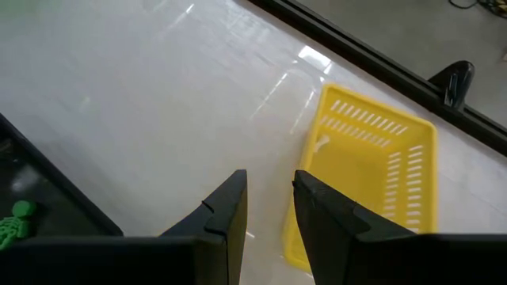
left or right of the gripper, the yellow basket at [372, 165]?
Right
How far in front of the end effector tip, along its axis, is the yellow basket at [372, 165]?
145 millimetres
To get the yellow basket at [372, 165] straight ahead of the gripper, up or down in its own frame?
Down
